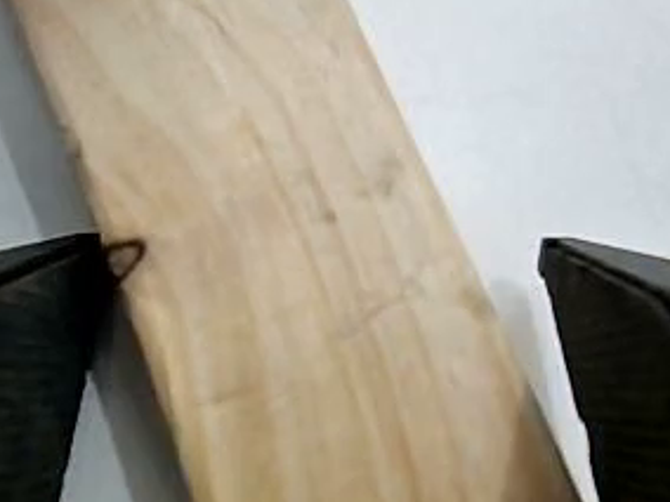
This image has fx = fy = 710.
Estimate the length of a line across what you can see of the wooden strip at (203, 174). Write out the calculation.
True size ≈ 4.0 cm
Endpoints: (96, 216), (392, 103)
Apparent size = sqrt((392 - 96)^2 + (216 - 103)^2) = 317 px
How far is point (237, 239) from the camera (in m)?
0.086
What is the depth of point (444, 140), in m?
0.112
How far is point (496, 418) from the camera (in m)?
0.083
